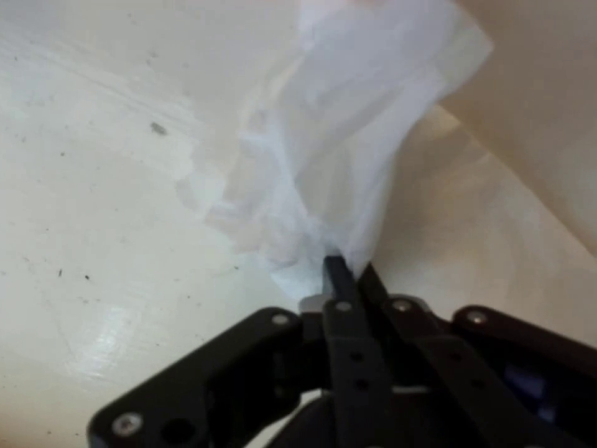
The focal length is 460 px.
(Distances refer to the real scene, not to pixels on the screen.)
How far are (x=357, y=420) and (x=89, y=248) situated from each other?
5.43 inches

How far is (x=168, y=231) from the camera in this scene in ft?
0.579

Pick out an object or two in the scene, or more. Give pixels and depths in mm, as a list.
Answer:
- paper towel (339, 143): 157 mm

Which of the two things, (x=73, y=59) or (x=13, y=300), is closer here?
(x=73, y=59)

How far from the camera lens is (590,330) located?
0.217 metres

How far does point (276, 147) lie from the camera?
0.160 metres

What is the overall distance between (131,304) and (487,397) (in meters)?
0.147

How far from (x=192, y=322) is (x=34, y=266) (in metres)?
0.068

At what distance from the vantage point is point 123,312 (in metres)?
0.191

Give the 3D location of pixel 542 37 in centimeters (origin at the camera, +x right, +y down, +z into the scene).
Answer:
(8.1, -6.2, 15.8)

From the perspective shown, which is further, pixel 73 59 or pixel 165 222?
pixel 165 222

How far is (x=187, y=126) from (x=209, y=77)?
0.019 meters

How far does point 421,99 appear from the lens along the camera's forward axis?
0.495ft

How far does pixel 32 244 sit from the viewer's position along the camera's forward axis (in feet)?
0.570

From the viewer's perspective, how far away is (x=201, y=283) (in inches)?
7.40

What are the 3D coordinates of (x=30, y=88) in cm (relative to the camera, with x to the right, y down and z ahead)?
(-9.1, -4.6, 15.0)

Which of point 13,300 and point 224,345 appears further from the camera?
point 13,300

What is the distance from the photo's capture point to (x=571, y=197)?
0.186 m
